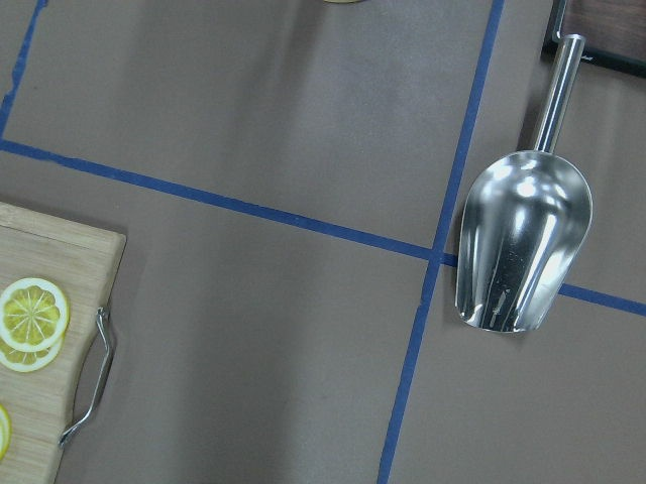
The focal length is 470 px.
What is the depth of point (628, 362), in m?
0.387
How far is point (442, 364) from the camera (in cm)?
38.8
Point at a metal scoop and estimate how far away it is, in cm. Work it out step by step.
Location: (528, 209)
Edges: (493, 164), (590, 213)
Span in pixels = sqrt((590 - 493)^2 + (213 - 164)^2) = 109 px
Physical span ≈ 8.1 cm
Depth = focal length * physical span / span in pixels = 470 * 8.1 / 109 = 34.9 cm
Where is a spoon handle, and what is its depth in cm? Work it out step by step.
Location: (570, 47)
Edges: (542, 150), (574, 34)
Span in pixels = sqrt((574 - 542)^2 + (150 - 34)^2) = 120 px
Physical span ≈ 9.2 cm
Depth = focal length * physical span / span in pixels = 470 * 9.2 / 120 = 36.0 cm
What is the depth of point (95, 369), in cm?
38.8
